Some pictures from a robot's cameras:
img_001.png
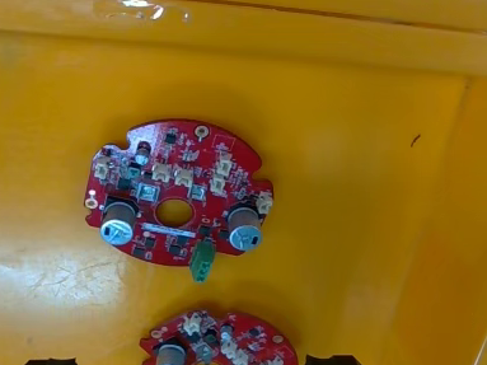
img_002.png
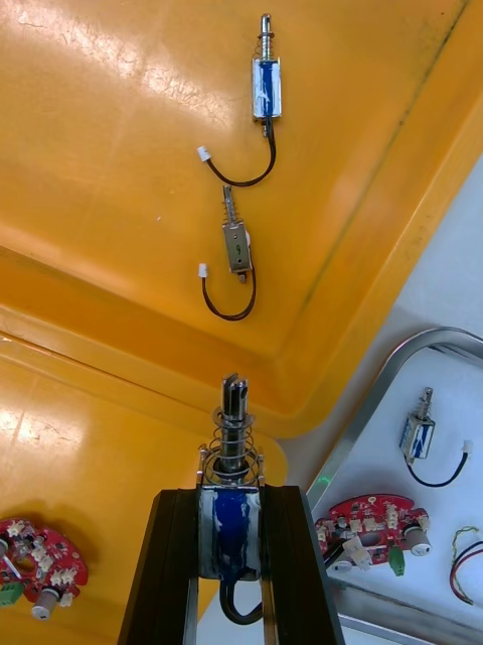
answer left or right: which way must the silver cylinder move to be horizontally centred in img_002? Right
